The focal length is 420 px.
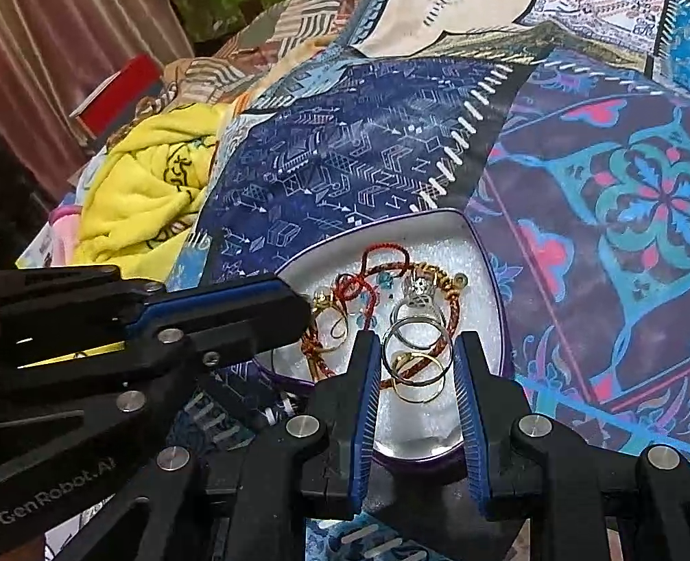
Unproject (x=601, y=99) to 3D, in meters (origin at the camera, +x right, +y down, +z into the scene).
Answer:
(0.139, -0.099, 0.186)

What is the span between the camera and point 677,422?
0.12 metres

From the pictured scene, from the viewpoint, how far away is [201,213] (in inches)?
12.77

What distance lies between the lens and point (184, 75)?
87.2 centimetres

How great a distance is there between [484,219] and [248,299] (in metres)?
0.12

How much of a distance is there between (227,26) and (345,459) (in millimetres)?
1697

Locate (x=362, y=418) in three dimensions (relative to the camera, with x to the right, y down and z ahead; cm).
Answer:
(0.3, 2.9, 8.6)

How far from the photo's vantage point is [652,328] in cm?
14.1

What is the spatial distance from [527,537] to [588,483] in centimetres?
8.9

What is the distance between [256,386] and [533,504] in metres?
0.14

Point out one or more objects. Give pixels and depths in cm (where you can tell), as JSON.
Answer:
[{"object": "quilt", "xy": [664, 199], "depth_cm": 15.1}, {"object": "gold ring", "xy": [418, 377]}, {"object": "heart-shaped tin", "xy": [478, 235]}]

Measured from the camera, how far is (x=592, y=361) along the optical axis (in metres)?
0.15

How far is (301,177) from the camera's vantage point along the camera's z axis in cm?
24.5

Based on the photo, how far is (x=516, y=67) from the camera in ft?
0.74

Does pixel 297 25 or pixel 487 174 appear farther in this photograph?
pixel 297 25

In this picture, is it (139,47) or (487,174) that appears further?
(139,47)

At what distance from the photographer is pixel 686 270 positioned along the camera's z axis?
0.14 metres

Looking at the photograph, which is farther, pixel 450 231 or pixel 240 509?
pixel 450 231
